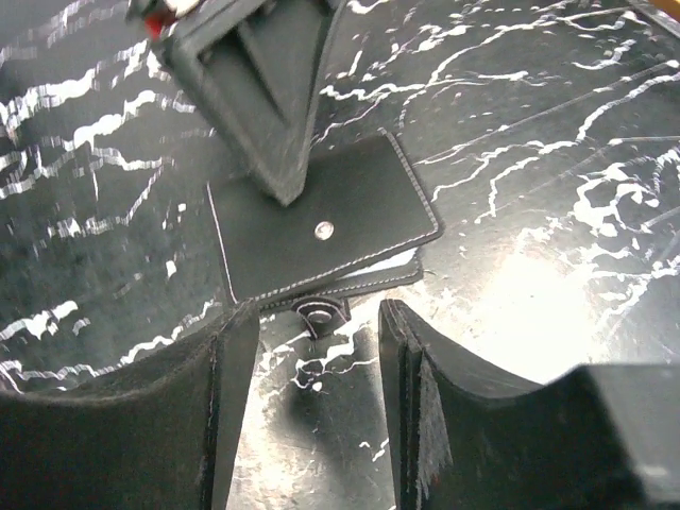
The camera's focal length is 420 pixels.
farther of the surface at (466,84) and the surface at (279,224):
The surface at (466,84)
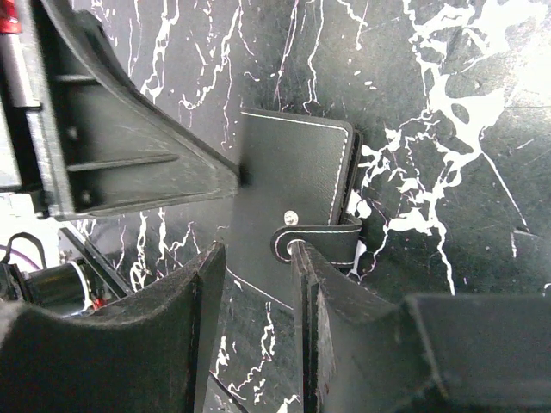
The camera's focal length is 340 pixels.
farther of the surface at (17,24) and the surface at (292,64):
The surface at (292,64)
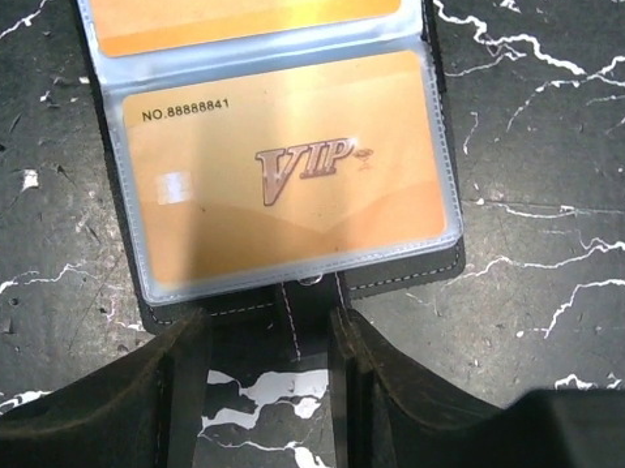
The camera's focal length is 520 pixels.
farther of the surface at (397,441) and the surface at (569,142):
The surface at (569,142)
